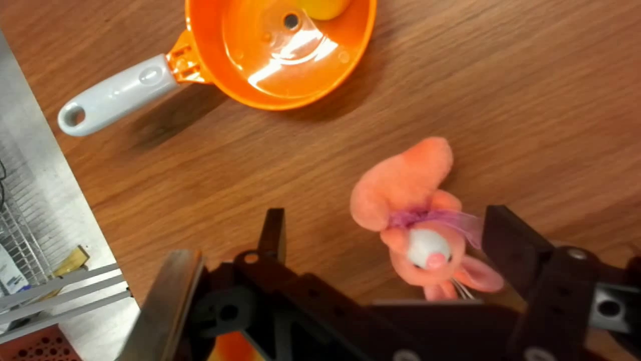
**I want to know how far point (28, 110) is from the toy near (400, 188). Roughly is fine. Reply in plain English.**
Roughly 1366 mm in a straight line.

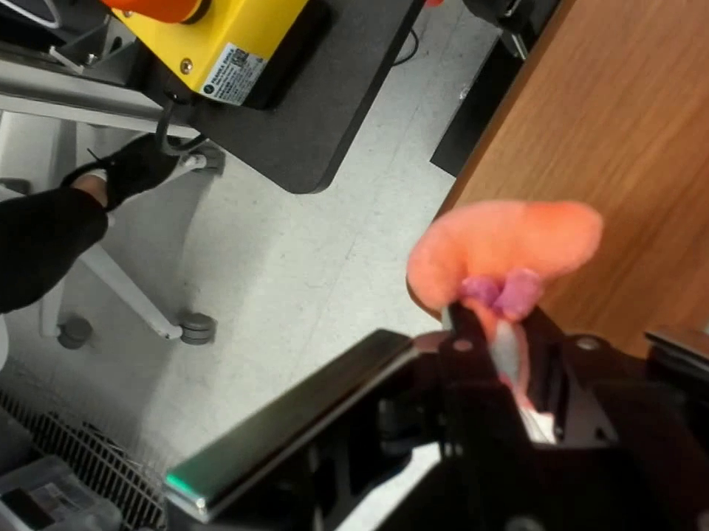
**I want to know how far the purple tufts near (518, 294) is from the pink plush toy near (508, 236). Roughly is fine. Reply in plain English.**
Roughly 21 mm in a straight line.

